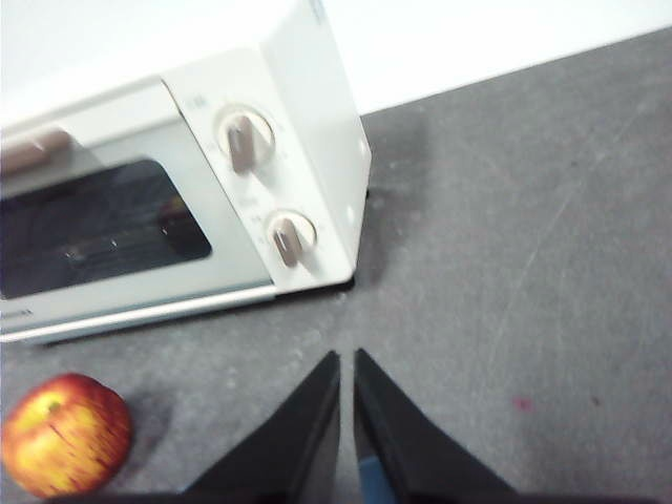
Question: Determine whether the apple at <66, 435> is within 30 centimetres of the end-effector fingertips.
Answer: yes

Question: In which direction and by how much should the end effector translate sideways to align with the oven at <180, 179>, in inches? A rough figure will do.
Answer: 4 inches to the left

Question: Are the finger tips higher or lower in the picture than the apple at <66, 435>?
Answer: higher

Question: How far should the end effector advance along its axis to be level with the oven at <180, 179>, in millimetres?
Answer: 215 millimetres

